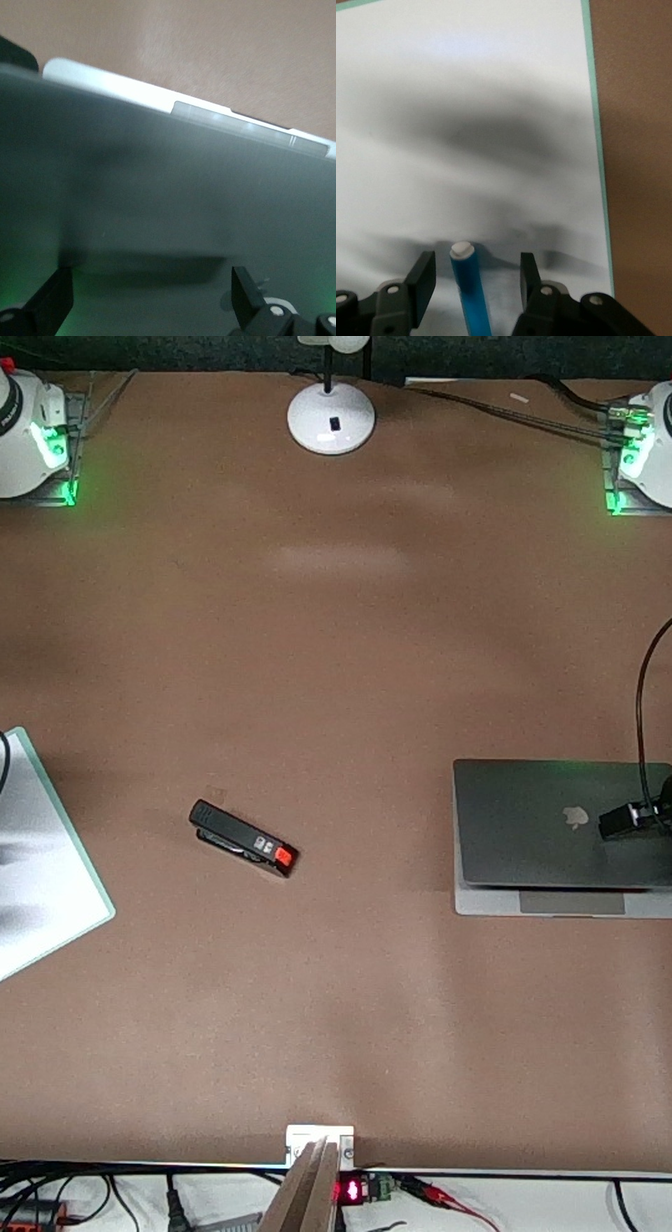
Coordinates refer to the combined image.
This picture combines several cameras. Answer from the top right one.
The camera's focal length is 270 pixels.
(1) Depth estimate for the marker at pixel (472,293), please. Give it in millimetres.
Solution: Roughly 168 mm from the viewpoint.
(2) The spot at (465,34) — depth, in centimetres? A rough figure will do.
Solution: Approximately 14 cm.
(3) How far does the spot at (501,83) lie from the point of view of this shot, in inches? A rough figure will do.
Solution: Roughly 6 in from the viewpoint.
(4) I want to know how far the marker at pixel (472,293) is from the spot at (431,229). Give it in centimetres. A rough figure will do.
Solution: Around 5 cm.
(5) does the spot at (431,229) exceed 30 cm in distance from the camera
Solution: nope
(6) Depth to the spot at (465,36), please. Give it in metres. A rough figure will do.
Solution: I'd say 0.14 m.
